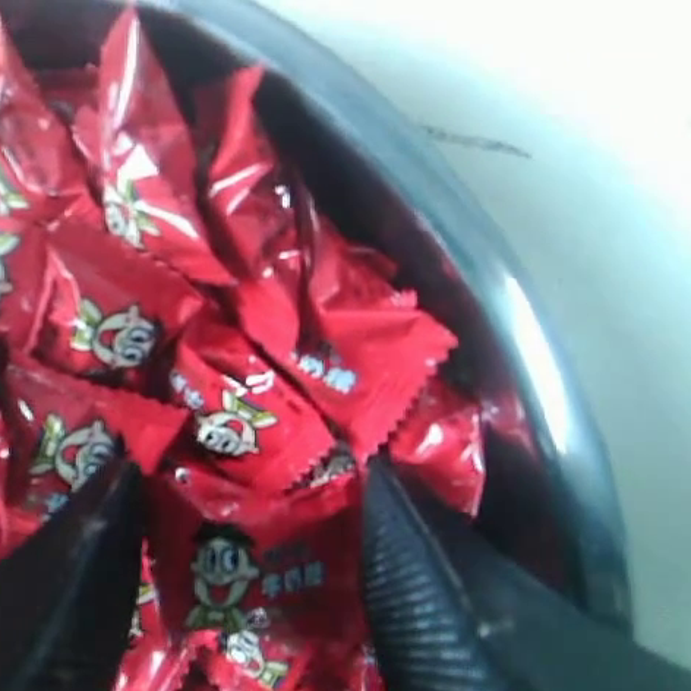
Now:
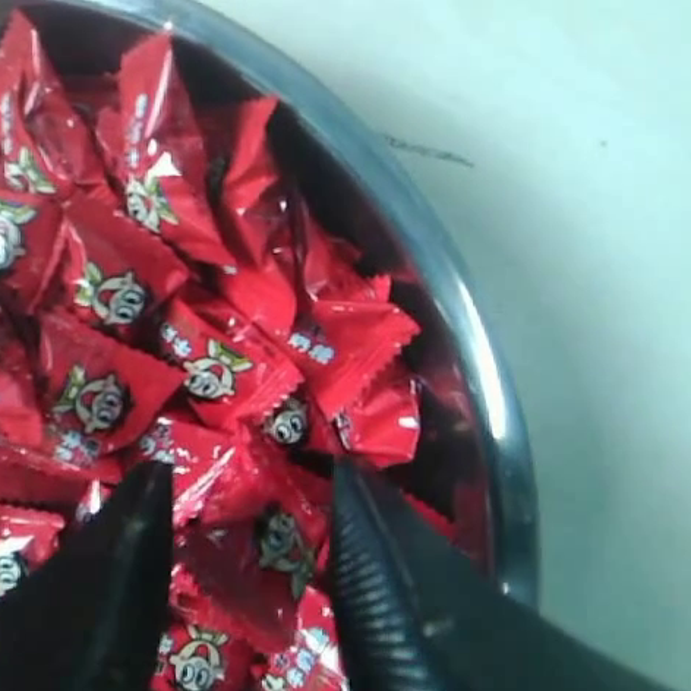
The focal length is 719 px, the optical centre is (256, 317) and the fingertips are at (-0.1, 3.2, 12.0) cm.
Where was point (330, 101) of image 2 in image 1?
[348, 79]
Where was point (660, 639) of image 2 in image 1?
out of view
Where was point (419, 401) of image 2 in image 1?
[483, 442]
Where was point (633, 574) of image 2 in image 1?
out of view
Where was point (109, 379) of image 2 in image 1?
[95, 427]
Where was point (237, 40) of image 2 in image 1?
[224, 6]
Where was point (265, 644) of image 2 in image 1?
out of view
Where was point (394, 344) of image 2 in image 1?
[427, 362]
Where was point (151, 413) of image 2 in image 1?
[152, 463]
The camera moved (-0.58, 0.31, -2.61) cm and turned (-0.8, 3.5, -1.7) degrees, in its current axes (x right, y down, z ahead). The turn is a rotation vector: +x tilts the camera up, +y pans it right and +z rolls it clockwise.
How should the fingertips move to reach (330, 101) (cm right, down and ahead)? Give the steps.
In image 1: (348, 79)
Lens distortion: small
Corrected for the turn = (348, 79) rotated by (0.8, -3.5, 1.7) degrees = (311, 72)
Shift in y = 72 - 101 = -29 px
Pixels from centre = 72 - 317 = -245 px
Depth = (focal length * move down - pixels from centre * move ahead) / shift = (719 * 0.31 - (-245) * (-2.61)) / (-29) = (222.89 - 639.45) / (-29) = -416.56 / (-29) = 14.4 cm
Right of the camera = (x - centre x) * depth / focal length = (330 - 256) * 14.4 / 719 = 1.5 cm
Down from the camera = (y - centre y) * depth / focal length = (101 - 317) * 14.4 / 719 = -4.3 cm
From the fingertips = (right, down, depth) - fingertips = (1.5, -4.3, 14.4) - (-0.1, 3.2, 12.0) = (1.6, -7.5, 2.4) cm
Between the fingers? no
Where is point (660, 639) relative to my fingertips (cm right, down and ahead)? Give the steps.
In image 1: out of view, so can't triangulate
Depth by eye ~ 16.4 cm
Right of the camera ~ 9.1 cm
Down from the camera ~ 7.2 cm
From the fingertips = (right, down, depth) - fingertips = (9.1, 7.2, 16.4) - (-0.1, 3.2, 12.0) = (9.2, 4.0, 4.4) cm
Between the fingers? no
